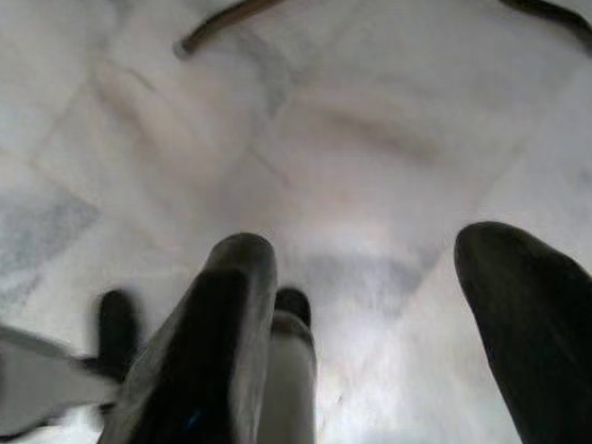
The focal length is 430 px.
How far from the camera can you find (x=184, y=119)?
0.672m

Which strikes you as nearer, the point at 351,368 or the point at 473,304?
the point at 473,304

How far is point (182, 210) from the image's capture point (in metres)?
0.661

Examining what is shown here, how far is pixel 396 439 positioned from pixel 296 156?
44.4 centimetres

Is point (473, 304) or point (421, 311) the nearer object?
point (473, 304)

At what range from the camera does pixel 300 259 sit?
25.41 inches

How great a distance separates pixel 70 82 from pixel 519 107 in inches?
27.67

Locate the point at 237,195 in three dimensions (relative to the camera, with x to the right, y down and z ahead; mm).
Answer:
(-89, -39, 658)

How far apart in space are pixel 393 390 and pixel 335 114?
0.423 metres

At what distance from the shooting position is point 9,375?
38.0 cm

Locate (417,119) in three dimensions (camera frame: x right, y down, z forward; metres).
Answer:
(0.185, -0.156, 0.649)

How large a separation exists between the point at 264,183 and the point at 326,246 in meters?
0.136

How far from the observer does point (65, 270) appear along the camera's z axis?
2.182 feet

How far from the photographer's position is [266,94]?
2.188 feet

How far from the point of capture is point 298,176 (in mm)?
654

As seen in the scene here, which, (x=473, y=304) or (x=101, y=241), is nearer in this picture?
(x=473, y=304)

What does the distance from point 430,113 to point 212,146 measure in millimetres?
340

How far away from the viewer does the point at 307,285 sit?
642 millimetres

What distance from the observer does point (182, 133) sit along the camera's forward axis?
67.0 centimetres

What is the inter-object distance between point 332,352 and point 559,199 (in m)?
0.411

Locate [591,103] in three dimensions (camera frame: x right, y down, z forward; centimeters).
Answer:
(45.0, -18.0, 63.5)
